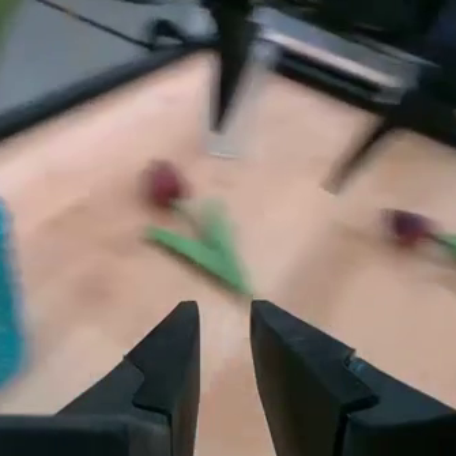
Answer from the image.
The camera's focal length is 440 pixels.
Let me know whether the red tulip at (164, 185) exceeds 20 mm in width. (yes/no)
yes
